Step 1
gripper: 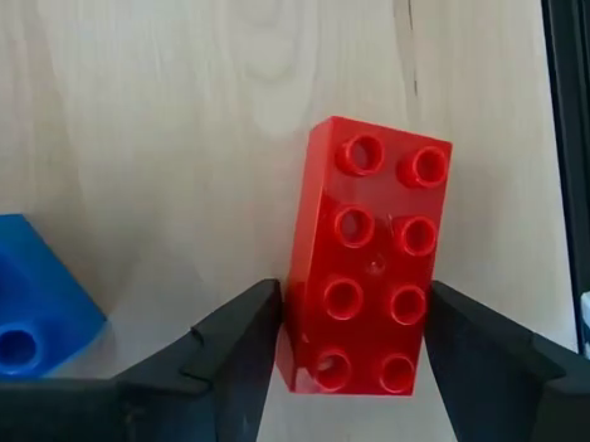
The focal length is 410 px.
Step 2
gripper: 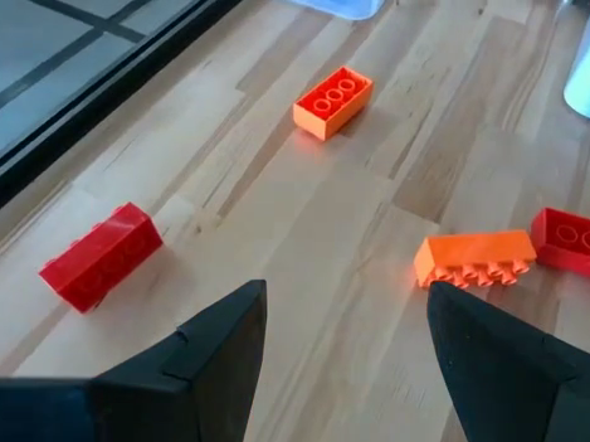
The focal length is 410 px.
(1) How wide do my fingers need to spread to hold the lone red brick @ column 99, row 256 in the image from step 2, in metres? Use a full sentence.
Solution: To grasp the lone red brick @ column 99, row 256 in the image from step 2, the gripper must open about 0.03 m.
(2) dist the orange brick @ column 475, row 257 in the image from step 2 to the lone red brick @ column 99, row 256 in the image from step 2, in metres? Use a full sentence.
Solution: As the crow flies, the orange brick @ column 475, row 257 in the image from step 2 to the lone red brick @ column 99, row 256 in the image from step 2 is 0.22 m.
